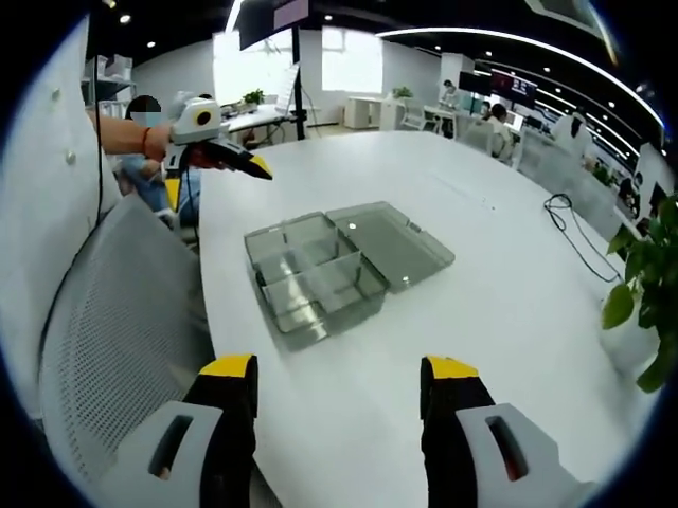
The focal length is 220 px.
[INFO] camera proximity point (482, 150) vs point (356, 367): Point (356, 367).
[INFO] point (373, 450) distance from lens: 5 in.
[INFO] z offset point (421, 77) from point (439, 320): 159 in.
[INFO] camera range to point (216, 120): 9 in.
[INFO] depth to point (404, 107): 121 in.
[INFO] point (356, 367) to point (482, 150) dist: 85 in.
